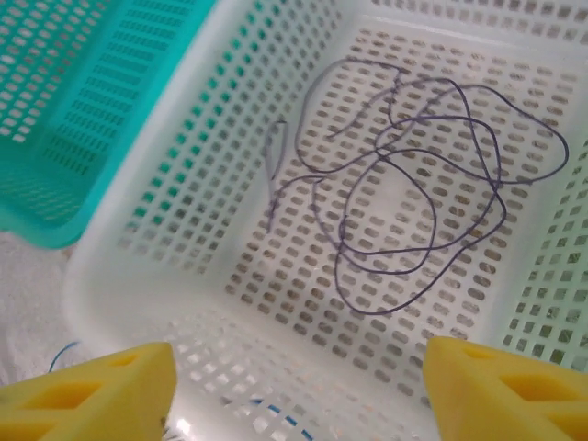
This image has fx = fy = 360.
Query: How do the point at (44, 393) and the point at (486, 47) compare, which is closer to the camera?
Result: the point at (44, 393)
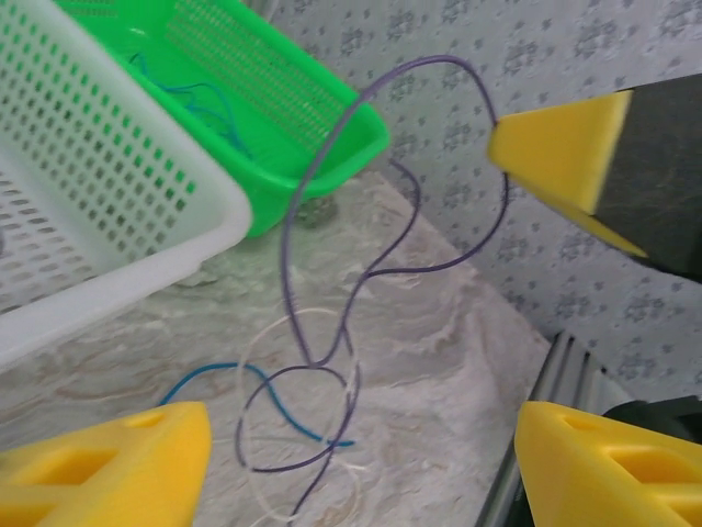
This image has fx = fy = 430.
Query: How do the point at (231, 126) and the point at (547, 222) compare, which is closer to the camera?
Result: the point at (231, 126)
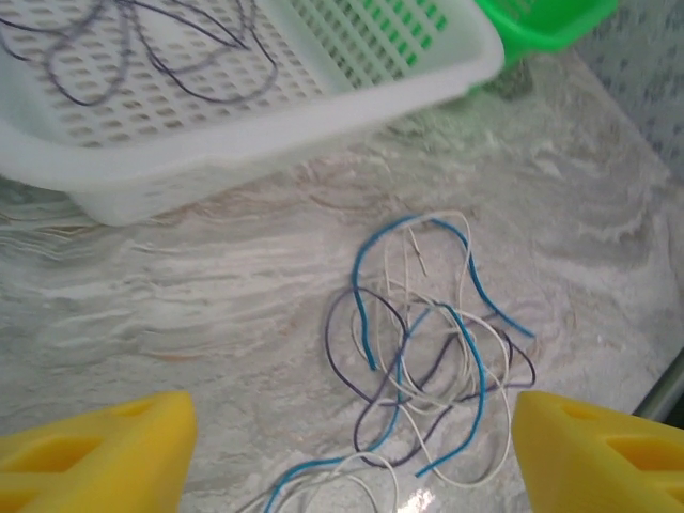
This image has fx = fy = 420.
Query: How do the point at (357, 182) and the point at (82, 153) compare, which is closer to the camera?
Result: the point at (82, 153)
